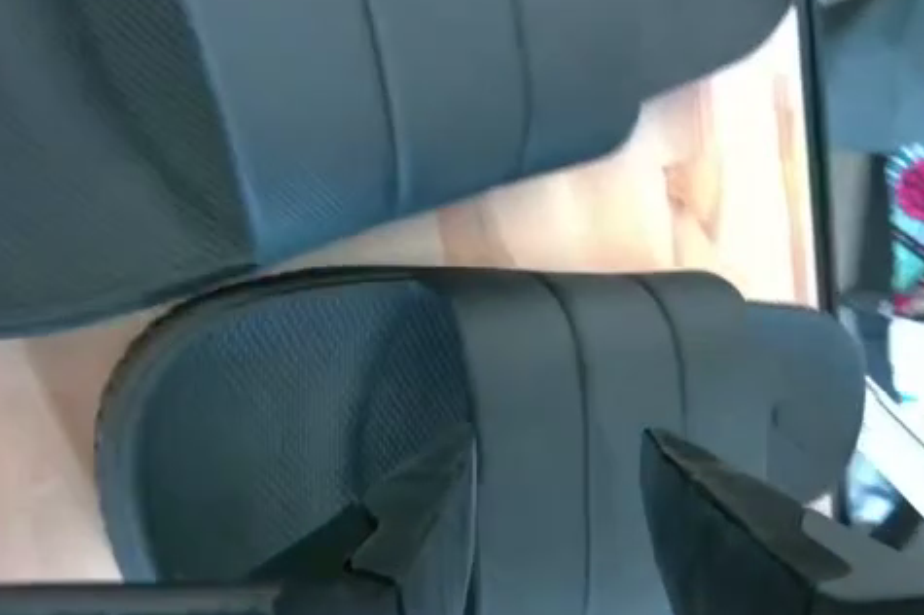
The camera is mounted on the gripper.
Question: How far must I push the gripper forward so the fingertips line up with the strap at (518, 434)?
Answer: 0.9 cm.

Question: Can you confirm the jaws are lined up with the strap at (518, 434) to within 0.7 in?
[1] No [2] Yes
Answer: 2

